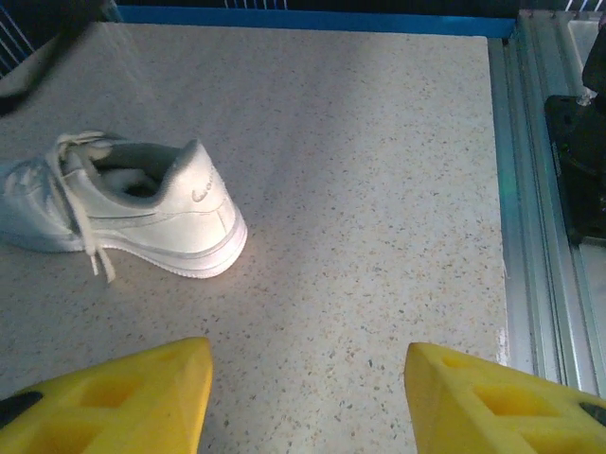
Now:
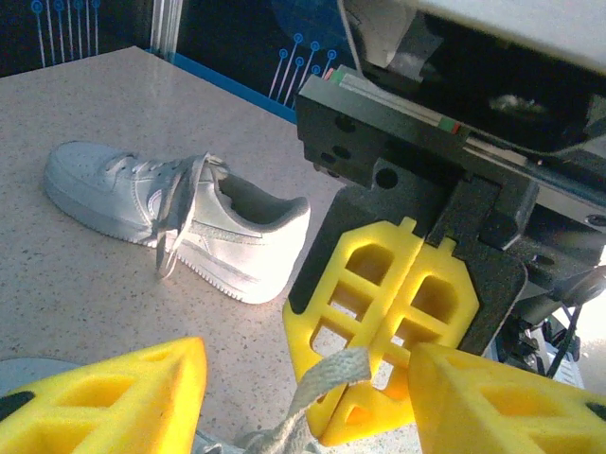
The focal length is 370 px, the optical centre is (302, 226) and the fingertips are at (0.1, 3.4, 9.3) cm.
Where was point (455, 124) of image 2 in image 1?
out of view
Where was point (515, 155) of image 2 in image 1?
out of view
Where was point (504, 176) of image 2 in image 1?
out of view
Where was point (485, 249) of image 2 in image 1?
out of view
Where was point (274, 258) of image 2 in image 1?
[188, 228]
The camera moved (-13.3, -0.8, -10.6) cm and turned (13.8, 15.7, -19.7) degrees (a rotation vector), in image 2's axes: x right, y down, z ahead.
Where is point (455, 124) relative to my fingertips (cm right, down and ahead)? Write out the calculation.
Same point in image 1: out of view, so can't triangulate
Depth ≈ 10.2 cm
Right of the camera = (x − centre x) × depth / focal length = (455 − 302) × 10.2 / 370 = 4.2 cm
Down from the camera = (y − centre y) × depth / focal length = (124 − 226) × 10.2 / 370 = -2.8 cm
Offset = (right, down, depth) − fingertips = (4.2, -2.8, 10.2) − (0.1, 3.4, 9.3) = (4.1, -6.2, 0.9) cm
Between the fingers? no
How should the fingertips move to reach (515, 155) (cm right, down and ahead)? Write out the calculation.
Same point in image 1: out of view, so can't triangulate
Depth ≈ 10.2 cm
Right of the camera = (x − centre x) × depth / focal length = (515 − 302) × 10.2 / 370 = 5.9 cm
Down from the camera = (y − centre y) × depth / focal length = (155 − 226) × 10.2 / 370 = -2.0 cm
Offset = (right, down, depth) − fingertips = (5.9, -2.0, 10.2) − (0.1, 3.4, 9.3) = (5.8, -5.4, 0.9) cm
Between the fingers? no
